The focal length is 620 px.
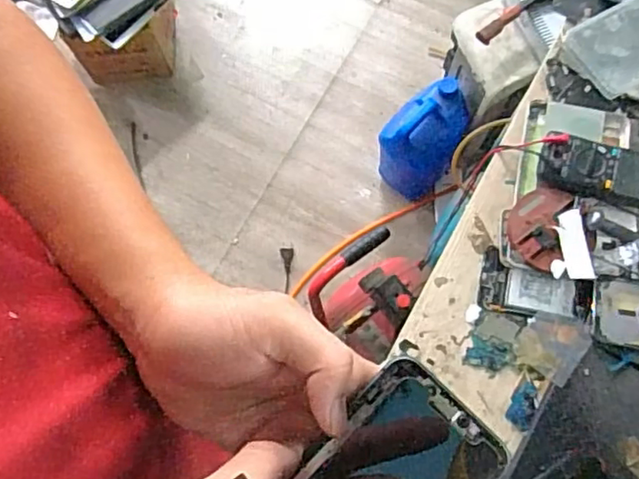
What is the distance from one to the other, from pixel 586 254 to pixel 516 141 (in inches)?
6.29

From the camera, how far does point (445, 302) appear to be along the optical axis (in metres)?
0.688

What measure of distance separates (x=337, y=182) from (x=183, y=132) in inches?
15.94

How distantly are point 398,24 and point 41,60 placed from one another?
136.9cm

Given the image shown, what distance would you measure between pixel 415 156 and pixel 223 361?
110.0cm

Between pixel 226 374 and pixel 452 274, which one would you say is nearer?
pixel 226 374

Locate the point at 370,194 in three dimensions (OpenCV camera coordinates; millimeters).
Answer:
(125, -109, 1492)

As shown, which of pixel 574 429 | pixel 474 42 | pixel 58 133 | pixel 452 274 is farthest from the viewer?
pixel 474 42

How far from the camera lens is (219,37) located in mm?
1635

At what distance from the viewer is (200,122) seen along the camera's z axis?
157.6 cm

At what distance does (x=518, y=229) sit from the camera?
677mm

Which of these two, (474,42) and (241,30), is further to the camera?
(241,30)

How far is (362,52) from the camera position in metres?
1.605

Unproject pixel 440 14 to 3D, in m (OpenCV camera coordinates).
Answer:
(0.320, -0.594, 1.612)

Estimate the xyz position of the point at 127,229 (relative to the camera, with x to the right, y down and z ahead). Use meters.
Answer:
(-0.103, -0.005, 0.336)

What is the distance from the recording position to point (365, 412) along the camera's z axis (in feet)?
0.998

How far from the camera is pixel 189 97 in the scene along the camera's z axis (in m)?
1.594

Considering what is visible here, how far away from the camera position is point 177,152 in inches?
60.95

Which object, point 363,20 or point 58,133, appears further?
point 363,20

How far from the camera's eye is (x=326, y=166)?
152.7cm

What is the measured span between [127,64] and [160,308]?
4.619 ft

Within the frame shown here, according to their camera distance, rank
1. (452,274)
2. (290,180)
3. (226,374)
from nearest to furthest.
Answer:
(226,374)
(452,274)
(290,180)

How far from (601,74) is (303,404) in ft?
2.000
